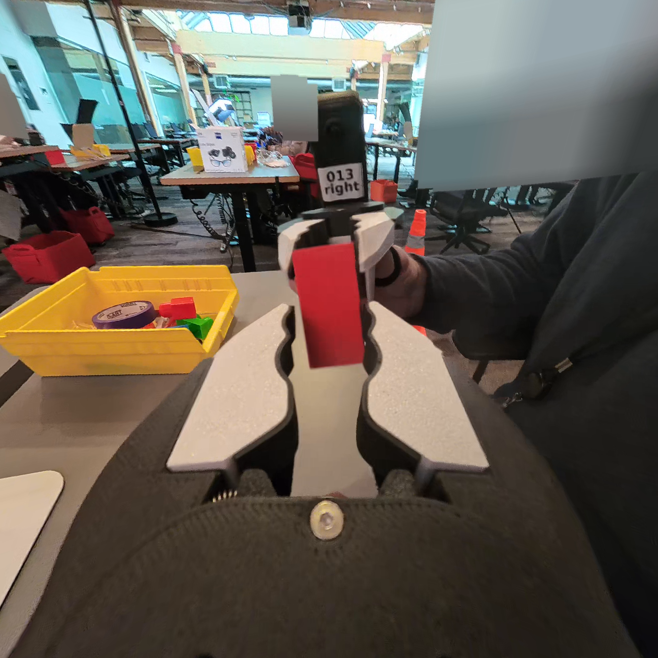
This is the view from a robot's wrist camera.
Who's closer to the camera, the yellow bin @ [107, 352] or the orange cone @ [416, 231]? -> yellow bin
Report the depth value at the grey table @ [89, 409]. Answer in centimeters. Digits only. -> 39.8
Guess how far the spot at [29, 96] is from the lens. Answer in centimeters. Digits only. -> 496.6
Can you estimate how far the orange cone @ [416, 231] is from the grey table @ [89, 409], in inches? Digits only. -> 52.8
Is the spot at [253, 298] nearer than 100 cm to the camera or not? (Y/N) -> Y
